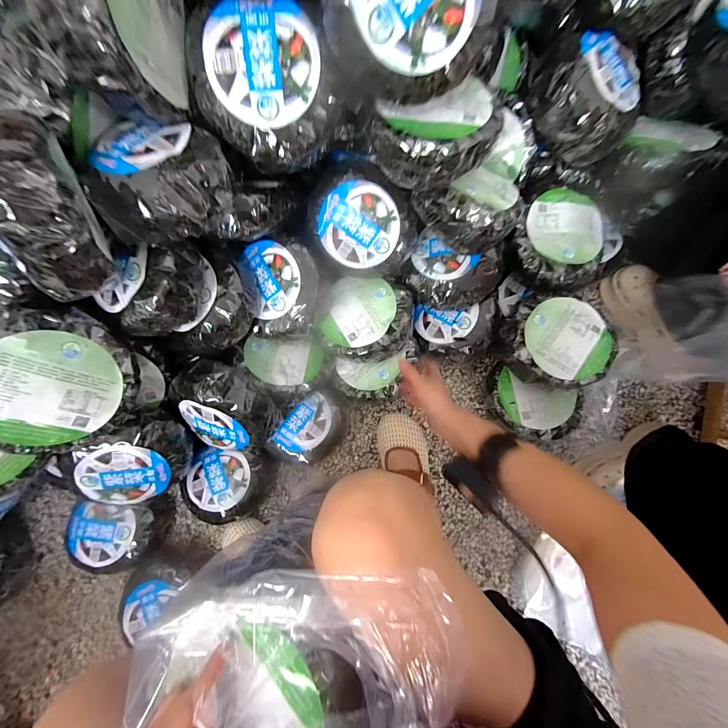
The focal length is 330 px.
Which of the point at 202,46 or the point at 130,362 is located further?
the point at 130,362

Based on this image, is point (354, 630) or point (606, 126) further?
point (606, 126)

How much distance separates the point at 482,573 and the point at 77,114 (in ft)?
3.325

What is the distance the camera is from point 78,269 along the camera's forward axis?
358mm

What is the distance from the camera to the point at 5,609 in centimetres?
73.3

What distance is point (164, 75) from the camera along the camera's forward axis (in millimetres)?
386

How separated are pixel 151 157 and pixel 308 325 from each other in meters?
0.316

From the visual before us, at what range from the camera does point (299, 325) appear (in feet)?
1.951

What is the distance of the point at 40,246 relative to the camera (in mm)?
329

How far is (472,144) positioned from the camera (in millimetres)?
410

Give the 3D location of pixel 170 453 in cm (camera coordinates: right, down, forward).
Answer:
(-33.1, 15.3, 56.2)

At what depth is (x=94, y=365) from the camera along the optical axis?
1.509 ft

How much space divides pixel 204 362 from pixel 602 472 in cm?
78.5

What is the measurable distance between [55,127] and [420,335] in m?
0.620

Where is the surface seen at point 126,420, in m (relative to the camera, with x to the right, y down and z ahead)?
(-0.382, 0.090, 0.528)

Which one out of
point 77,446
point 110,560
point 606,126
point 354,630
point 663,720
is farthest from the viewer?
point 110,560

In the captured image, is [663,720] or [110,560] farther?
[110,560]

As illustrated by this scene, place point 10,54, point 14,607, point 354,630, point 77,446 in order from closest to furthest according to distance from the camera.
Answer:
point 354,630, point 10,54, point 77,446, point 14,607

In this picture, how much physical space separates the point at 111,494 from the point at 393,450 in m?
0.508

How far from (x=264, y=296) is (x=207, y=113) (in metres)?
0.260

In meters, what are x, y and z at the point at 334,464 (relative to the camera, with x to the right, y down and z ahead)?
(-0.067, 0.227, 0.745)

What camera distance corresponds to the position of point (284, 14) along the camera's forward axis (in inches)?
14.88

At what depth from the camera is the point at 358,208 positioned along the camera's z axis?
53.6cm
